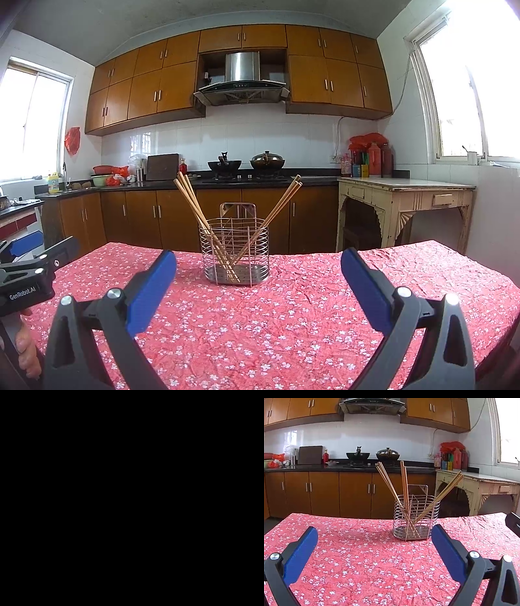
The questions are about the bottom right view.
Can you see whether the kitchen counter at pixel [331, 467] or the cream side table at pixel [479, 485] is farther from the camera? kitchen counter
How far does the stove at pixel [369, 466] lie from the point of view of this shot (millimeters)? 1599
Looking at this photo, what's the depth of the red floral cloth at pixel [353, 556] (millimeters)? 330
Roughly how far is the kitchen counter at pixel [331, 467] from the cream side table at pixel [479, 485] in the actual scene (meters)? 1.494
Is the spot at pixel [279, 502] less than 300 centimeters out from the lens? yep
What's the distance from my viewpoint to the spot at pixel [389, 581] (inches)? 10.3
